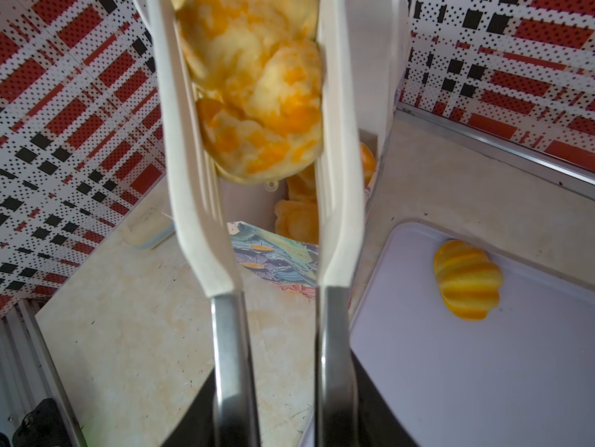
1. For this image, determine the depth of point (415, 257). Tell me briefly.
The distance between the lens and point (415, 257) is 0.362 m.
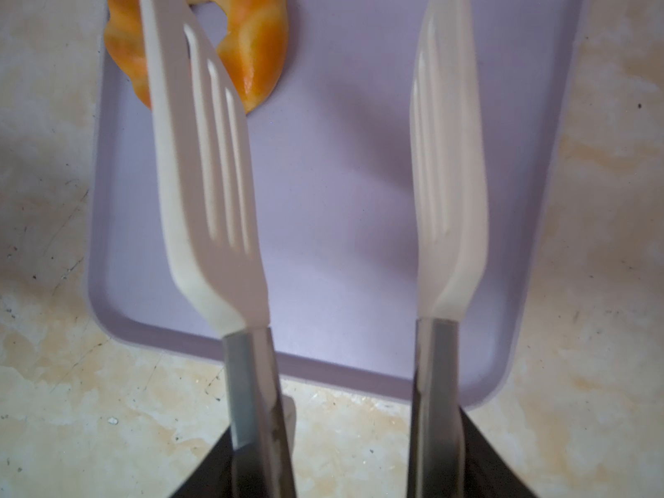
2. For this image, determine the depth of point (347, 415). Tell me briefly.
The distance between the lens and point (347, 415) is 0.188 m.
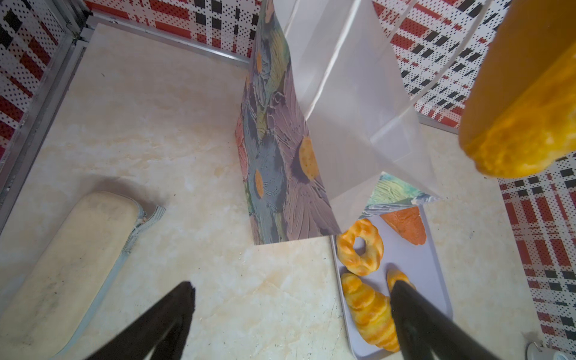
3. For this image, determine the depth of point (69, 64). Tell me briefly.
The distance between the lens and point (69, 64) is 0.345 m.
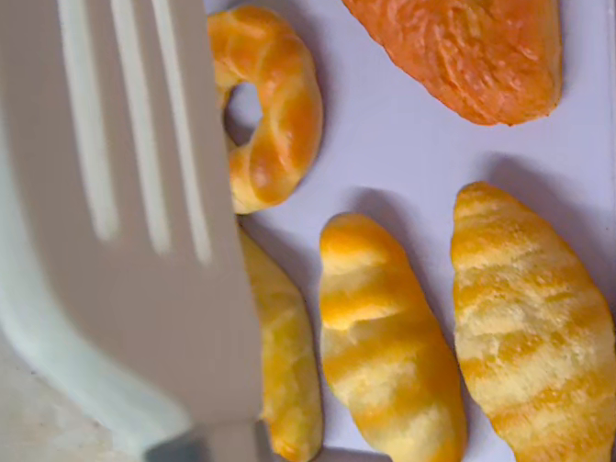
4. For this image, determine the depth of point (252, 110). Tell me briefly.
The distance between the lens and point (252, 110) is 0.375 m.
